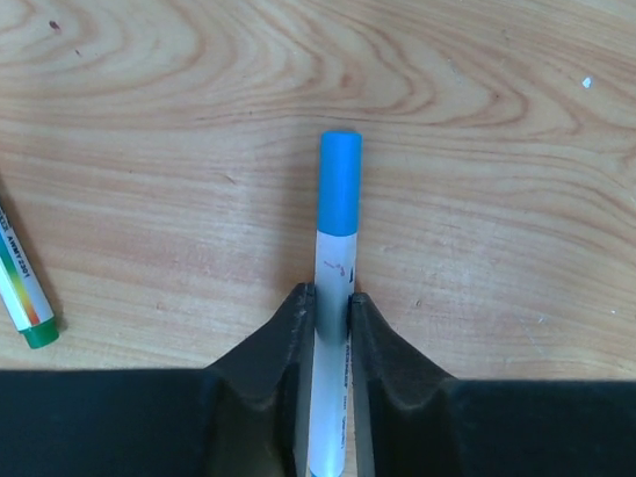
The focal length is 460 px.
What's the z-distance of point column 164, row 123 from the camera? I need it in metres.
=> 0.141
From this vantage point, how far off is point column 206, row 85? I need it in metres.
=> 0.138
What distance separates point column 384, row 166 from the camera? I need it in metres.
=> 0.143
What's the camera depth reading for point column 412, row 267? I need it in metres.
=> 0.150
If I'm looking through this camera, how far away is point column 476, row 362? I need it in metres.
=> 0.157
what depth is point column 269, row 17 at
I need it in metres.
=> 0.134
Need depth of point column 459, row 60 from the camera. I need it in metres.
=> 0.136
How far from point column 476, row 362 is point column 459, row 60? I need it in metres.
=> 0.101
